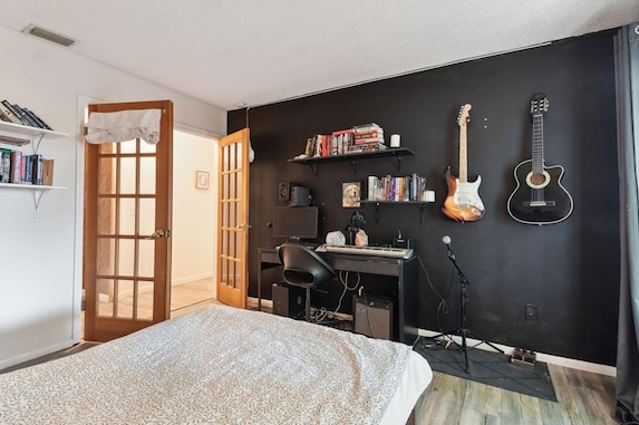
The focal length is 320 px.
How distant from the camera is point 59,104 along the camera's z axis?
244 centimetres

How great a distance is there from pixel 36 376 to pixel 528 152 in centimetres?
304

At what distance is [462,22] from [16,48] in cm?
315

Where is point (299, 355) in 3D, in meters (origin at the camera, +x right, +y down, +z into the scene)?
(-0.08, 0.56, 1.25)

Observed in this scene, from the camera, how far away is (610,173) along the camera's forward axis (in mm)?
2231

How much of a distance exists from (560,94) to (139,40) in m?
3.14

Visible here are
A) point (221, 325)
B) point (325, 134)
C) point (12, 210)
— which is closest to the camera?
point (221, 325)

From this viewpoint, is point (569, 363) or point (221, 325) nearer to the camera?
point (221, 325)

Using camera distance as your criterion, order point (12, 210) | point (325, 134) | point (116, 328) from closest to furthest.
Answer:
1. point (12, 210)
2. point (116, 328)
3. point (325, 134)

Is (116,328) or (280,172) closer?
(116,328)

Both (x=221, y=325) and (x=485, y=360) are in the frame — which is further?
(x=485, y=360)

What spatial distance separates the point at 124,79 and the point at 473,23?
9.61 feet

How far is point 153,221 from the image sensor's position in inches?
105

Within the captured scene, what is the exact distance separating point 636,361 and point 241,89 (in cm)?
365

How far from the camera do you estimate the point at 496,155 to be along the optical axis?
101 inches

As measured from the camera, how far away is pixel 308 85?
3181 millimetres

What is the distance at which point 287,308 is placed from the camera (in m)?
3.06

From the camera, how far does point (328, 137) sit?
311cm

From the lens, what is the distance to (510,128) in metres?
2.52

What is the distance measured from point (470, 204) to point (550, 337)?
1107 mm

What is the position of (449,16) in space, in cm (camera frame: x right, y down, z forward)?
(84, -127, 206)

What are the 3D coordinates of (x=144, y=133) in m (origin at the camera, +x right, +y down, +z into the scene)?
(-1.45, -0.66, 2.57)

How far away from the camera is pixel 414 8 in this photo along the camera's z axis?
1.98 metres
